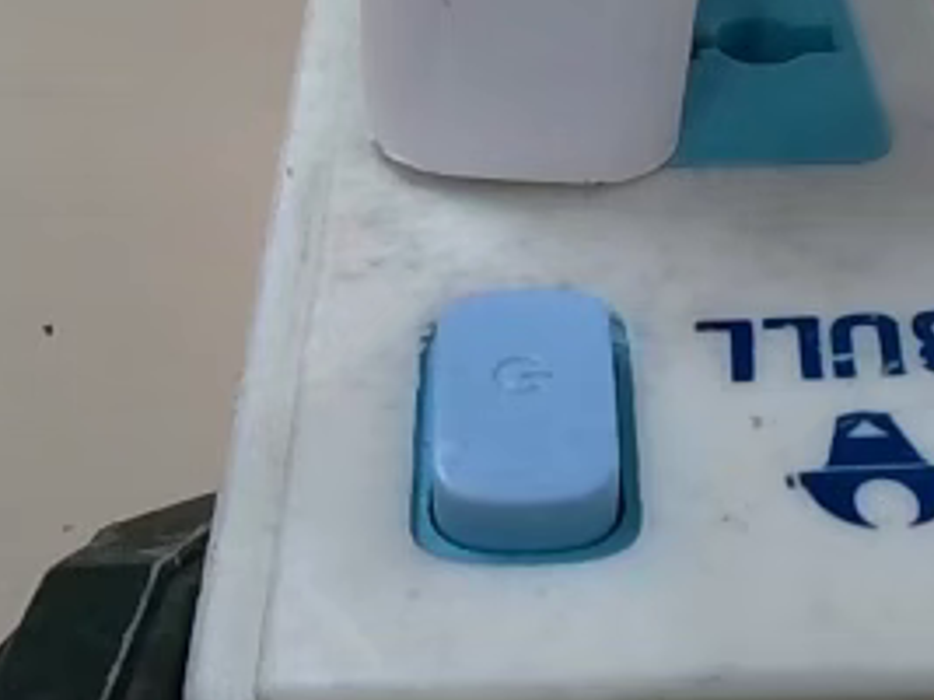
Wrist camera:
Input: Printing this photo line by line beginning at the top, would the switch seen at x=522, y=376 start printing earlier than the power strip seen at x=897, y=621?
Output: yes
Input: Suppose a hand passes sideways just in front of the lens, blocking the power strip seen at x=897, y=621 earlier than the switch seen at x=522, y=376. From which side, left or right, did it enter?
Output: right
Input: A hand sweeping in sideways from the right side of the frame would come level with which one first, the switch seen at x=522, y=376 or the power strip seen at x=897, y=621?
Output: the power strip
